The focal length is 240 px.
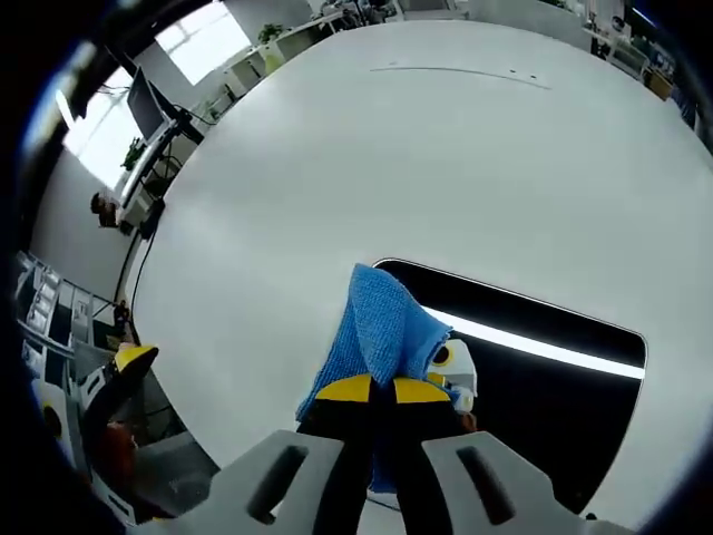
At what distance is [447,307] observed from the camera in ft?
0.445

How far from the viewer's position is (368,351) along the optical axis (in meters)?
0.107

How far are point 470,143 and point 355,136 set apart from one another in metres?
0.122

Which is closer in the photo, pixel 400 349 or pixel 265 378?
pixel 400 349

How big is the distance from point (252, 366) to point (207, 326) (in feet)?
0.258

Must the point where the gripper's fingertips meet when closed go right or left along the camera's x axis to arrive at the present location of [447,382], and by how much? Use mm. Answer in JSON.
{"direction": "right", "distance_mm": 29}

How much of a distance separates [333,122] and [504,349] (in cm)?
30.0

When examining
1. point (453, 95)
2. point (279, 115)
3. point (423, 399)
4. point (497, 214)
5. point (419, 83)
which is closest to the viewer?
point (423, 399)

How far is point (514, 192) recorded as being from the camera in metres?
0.153

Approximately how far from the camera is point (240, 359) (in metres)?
0.169

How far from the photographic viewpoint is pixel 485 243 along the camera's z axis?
14.7 centimetres

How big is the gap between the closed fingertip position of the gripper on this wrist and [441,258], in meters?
0.078

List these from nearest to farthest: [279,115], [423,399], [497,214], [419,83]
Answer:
[423,399]
[497,214]
[419,83]
[279,115]

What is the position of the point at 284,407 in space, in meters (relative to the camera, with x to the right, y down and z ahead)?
(-0.064, 0.101, 0.145)

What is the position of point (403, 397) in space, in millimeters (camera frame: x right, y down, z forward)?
(14, 52, 86)

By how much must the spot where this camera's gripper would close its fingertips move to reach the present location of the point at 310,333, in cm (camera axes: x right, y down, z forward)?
(-5.4, -1.1, 3.2)

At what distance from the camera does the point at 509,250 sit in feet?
0.458

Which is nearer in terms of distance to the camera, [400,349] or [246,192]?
[400,349]

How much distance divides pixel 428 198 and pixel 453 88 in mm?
203

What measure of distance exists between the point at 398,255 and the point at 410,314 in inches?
2.14

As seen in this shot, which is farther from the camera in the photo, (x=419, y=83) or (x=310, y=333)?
(x=419, y=83)

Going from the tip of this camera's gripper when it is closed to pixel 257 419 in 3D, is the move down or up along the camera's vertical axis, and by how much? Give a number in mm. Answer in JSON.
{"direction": "down", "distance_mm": 64}

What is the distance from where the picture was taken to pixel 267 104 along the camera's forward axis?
37.0 centimetres

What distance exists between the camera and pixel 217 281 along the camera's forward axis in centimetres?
21.0

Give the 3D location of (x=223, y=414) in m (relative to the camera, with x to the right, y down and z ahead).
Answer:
(-0.136, 0.131, 0.155)

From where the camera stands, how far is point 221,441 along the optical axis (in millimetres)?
145

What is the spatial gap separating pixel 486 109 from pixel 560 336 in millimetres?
242
